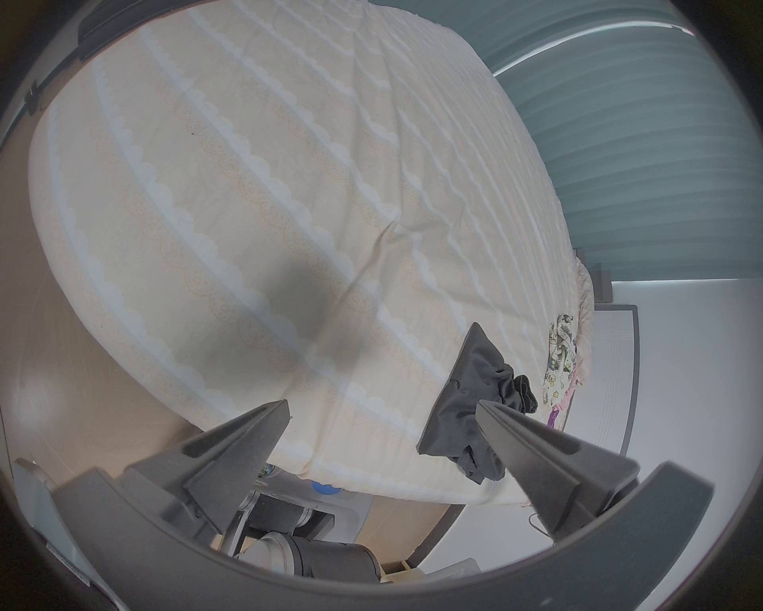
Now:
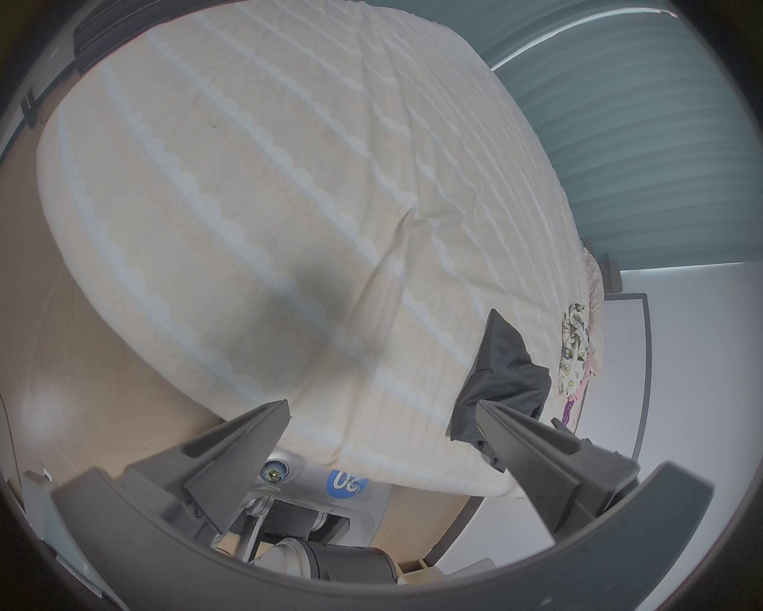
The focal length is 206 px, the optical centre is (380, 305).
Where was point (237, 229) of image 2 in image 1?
[209, 244]
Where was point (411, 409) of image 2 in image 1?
[384, 424]
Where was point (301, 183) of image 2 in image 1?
[276, 195]
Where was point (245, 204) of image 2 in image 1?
[218, 218]
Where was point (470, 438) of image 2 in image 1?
[440, 453]
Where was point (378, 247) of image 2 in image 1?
[355, 262]
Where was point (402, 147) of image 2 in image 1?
[388, 155]
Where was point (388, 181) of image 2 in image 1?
[370, 192]
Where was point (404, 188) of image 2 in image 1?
[386, 200]
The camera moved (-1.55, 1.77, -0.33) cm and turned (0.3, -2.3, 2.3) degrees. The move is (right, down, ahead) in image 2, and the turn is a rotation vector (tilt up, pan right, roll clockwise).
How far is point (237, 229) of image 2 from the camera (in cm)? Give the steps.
In image 1: (209, 244)
Lens distortion: too large to triangulate
Estimated depth ≈ 13.0 cm
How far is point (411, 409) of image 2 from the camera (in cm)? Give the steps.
In image 1: (384, 424)
Lens distortion: too large to triangulate
Estimated depth ≈ 20.6 cm
